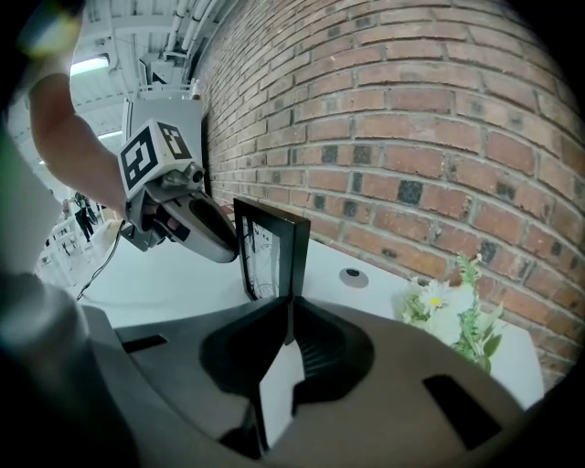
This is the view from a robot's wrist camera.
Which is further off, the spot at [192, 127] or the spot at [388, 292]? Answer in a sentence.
The spot at [192, 127] is farther.
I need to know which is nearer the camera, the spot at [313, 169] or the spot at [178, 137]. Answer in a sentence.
That's the spot at [178, 137].
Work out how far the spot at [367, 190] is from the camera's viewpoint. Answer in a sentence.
The spot at [367, 190] sits about 25.5 cm away.
